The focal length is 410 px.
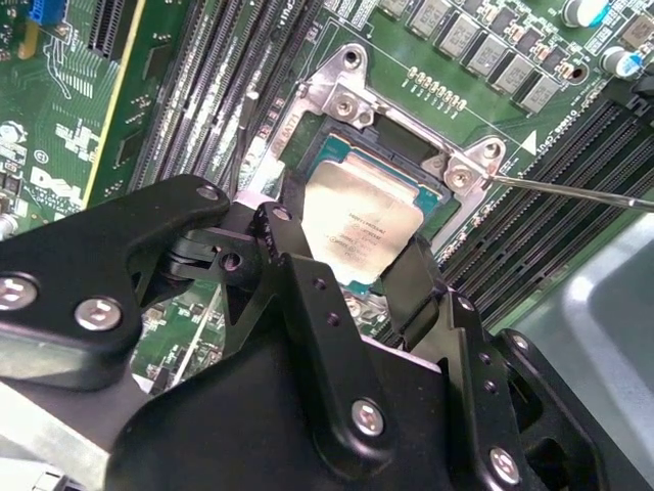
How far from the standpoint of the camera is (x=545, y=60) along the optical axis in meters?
0.122

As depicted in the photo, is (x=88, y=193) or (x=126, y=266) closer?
(x=126, y=266)

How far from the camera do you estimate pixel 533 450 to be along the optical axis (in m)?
0.091

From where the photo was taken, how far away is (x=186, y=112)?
136mm

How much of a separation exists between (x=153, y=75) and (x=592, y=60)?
0.132 m

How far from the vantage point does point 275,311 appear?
91 millimetres

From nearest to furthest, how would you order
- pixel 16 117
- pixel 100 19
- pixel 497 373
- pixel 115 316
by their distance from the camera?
pixel 115 316 < pixel 497 373 < pixel 100 19 < pixel 16 117

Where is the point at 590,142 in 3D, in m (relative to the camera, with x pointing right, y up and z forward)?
(0.089, 0.034, 0.134)

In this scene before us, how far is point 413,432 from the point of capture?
0.073m

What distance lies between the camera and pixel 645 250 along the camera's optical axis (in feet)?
0.481

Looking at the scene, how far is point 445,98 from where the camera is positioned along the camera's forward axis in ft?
0.428

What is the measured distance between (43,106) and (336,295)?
0.425 feet

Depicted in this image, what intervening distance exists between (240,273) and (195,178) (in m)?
0.029

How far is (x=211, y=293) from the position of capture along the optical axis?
0.595 feet

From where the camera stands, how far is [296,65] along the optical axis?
0.127 metres

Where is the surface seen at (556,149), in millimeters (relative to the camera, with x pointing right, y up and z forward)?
(79, 32, 137)

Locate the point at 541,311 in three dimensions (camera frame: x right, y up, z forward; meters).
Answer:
(0.091, -0.029, 0.170)

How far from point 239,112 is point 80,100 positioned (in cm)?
5.6

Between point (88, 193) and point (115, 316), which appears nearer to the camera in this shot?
point (115, 316)

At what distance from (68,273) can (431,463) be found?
69 millimetres

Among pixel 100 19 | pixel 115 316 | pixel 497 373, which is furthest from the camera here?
pixel 100 19

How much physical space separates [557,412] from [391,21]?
0.114 m

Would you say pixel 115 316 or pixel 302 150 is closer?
pixel 115 316
